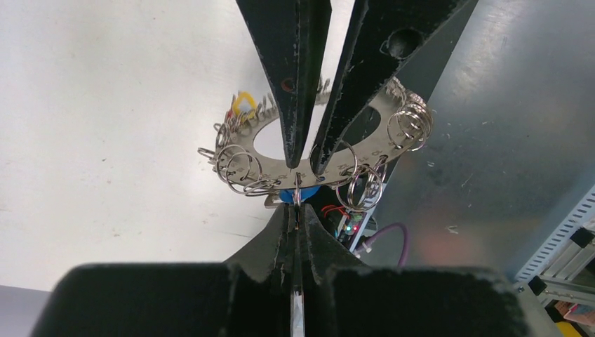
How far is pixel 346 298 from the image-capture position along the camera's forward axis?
0.032 meters

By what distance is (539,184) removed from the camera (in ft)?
1.559

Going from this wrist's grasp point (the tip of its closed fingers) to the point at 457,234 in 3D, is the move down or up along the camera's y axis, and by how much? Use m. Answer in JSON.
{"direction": "down", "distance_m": 0.090}

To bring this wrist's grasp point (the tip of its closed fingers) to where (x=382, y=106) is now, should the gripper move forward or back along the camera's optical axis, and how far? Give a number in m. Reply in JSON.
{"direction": "forward", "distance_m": 0.023}

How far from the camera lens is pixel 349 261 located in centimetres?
8.0

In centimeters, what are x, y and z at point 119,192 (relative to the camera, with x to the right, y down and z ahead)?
(-26.6, 3.1, 44.2)

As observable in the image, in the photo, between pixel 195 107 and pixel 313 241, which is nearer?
pixel 313 241

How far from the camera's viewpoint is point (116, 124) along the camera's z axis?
1.286 feet

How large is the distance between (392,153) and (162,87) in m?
0.317

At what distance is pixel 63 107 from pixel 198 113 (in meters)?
0.166

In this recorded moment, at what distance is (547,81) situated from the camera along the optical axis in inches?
15.58

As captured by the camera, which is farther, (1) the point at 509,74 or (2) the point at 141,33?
(1) the point at 509,74

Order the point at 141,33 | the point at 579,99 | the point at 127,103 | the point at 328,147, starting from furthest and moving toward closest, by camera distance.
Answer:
the point at 579,99 > the point at 127,103 > the point at 141,33 > the point at 328,147

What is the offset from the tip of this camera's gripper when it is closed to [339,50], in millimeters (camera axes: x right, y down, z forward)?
(47, -162, 211)

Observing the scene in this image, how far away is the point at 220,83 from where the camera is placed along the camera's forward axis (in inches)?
14.71

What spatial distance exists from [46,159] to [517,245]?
0.759 m

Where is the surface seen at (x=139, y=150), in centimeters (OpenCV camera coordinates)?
(-22.0, -2.8, 41.1)

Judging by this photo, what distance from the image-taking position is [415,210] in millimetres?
488

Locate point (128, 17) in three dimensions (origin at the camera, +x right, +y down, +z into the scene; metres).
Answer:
(-0.192, -0.170, 0.333)

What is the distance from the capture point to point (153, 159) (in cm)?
41.8

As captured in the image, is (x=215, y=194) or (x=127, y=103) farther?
(x=215, y=194)

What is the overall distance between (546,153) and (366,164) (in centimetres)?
43.9

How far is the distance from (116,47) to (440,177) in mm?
464

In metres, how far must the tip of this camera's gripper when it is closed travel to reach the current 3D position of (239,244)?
0.382

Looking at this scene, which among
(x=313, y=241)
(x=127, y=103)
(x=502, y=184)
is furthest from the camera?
(x=502, y=184)

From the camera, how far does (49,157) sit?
41.0cm

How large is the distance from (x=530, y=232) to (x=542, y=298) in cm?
17.5
